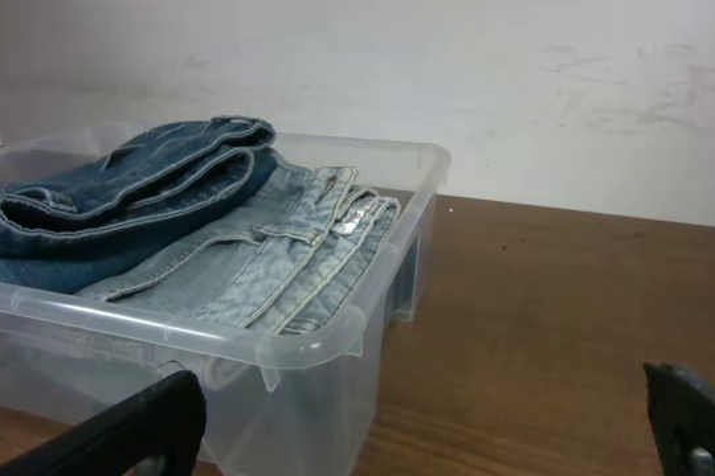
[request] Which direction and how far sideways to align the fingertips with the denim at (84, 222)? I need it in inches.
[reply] left: 7.3
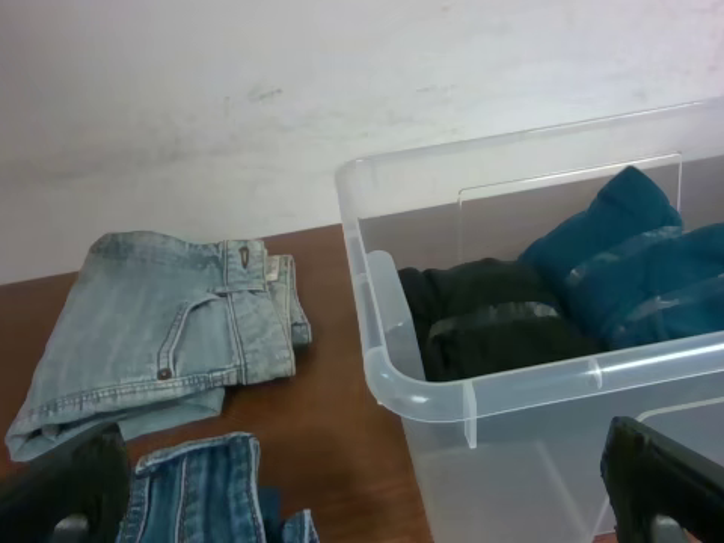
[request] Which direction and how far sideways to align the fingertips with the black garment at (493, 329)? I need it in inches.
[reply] right: 3.1
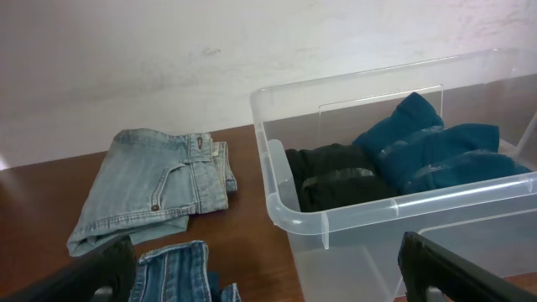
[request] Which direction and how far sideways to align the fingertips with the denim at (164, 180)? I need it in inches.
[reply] left: 5.9
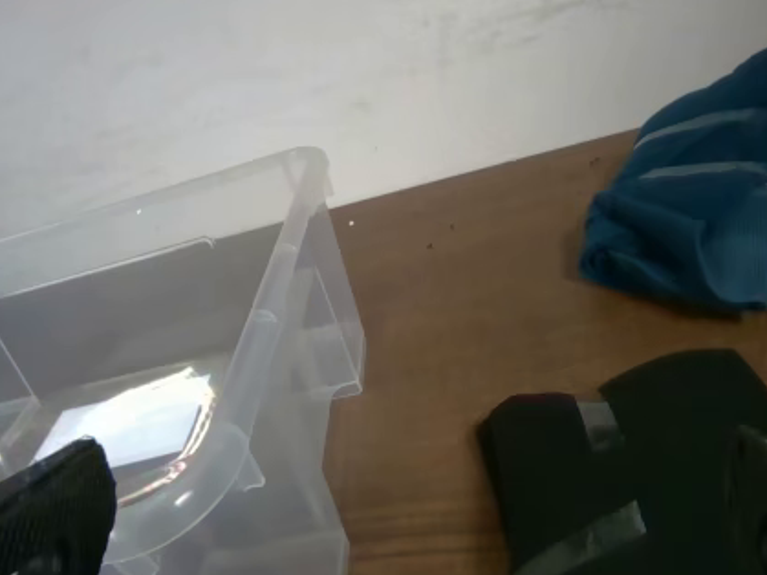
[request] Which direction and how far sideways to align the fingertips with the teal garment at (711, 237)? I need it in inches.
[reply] right: 6.7
